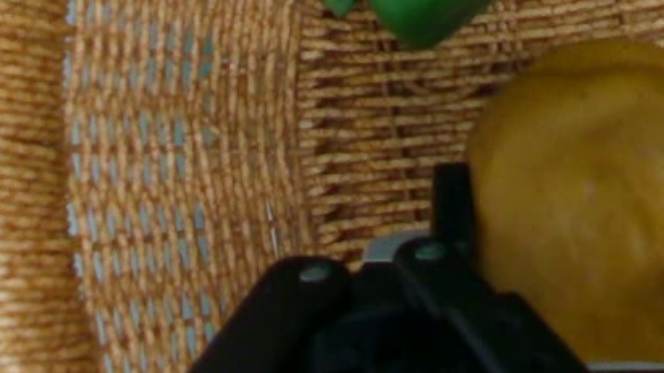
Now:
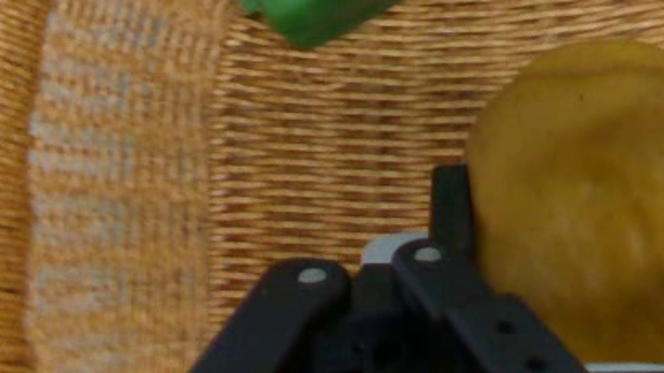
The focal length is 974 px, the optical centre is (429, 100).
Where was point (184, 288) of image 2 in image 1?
out of view
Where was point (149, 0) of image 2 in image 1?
[191, 17]
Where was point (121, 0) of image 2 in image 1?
[155, 24]
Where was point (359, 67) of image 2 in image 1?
[495, 60]
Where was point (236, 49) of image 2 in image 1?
[318, 62]
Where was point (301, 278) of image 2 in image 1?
on the gripper
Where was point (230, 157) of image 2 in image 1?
[336, 210]
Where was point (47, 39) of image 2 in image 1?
[65, 98]
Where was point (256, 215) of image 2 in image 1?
hidden
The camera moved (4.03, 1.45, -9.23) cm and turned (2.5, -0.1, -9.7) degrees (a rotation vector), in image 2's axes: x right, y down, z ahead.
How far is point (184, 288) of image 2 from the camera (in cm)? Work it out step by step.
Same point in image 1: out of view, so can't triangulate
Depth by eye ≈ 33.3 cm
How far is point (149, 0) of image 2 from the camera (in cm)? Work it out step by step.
Same point in image 1: (191, 17)
Lens distortion: small
Corrected for the turn = (191, 17) rotated by (-2.5, 0.1, 9.7) degrees = (207, 21)
Shift in x = 207 − 149 = 58 px
Pixels from centre = 207 − 429 = -222 px
Depth = (focal length × move right − pixels from centre × move ahead) / shift = (974 × 4.03 − (-222) × (-9.23)) / 58 = (3925.22 − 2049.06) / 58 = 1876.16 / 58 = 32.3 cm
